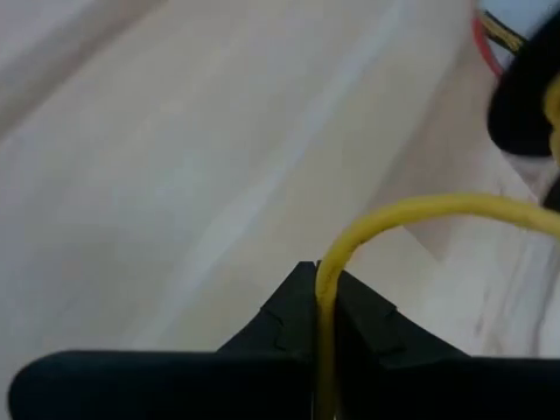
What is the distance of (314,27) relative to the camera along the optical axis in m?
0.167

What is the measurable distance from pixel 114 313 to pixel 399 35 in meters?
0.181

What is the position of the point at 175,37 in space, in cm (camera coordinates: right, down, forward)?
(-3.8, -6.2, 13.5)

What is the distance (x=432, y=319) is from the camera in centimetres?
17.3

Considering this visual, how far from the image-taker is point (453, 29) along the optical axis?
21.4cm

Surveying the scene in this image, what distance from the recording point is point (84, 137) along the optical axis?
0.116 metres

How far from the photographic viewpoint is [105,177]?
0.384 feet

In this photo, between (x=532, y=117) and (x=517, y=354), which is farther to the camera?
(x=517, y=354)

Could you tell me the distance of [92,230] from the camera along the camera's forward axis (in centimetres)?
11.3

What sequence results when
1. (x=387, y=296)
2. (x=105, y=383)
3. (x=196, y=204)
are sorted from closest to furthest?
(x=105, y=383) → (x=196, y=204) → (x=387, y=296)

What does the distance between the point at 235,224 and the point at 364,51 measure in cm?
10.7

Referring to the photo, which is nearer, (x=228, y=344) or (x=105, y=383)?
(x=105, y=383)

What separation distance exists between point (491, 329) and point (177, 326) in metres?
0.158

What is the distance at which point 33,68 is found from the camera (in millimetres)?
112

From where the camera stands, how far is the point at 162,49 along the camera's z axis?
0.132 meters

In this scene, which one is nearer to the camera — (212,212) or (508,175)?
(212,212)

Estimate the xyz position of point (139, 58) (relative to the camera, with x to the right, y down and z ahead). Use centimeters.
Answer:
(-4.8, -5.2, 12.8)

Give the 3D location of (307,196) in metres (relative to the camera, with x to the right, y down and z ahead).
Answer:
(0.011, -0.005, 0.151)

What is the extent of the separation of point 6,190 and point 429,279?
0.168m

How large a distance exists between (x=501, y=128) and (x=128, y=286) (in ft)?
0.402

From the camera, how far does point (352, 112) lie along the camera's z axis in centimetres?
16.9

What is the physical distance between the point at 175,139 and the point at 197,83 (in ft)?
0.078

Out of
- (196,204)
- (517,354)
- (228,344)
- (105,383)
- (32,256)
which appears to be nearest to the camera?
(105,383)
